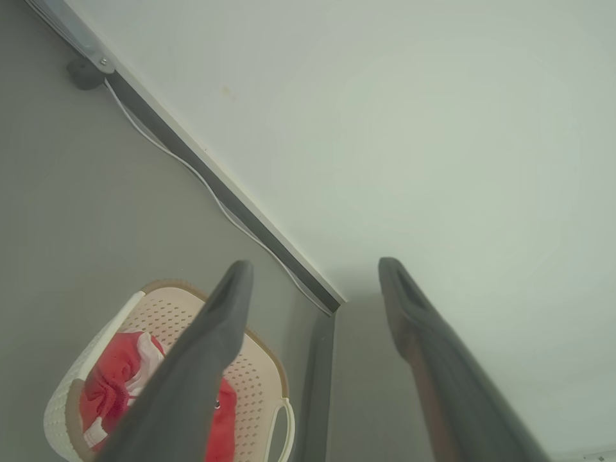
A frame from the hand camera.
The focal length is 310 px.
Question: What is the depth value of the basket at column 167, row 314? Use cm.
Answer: around 48.5 centimetres

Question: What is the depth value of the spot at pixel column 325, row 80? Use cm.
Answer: around 64.4 centimetres

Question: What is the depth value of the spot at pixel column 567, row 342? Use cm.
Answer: around 96.5 centimetres

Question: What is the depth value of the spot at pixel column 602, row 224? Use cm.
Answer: around 69.9 centimetres

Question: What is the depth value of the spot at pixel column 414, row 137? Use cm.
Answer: around 67.9 centimetres

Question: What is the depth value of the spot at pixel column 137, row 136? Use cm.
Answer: around 72.5 centimetres

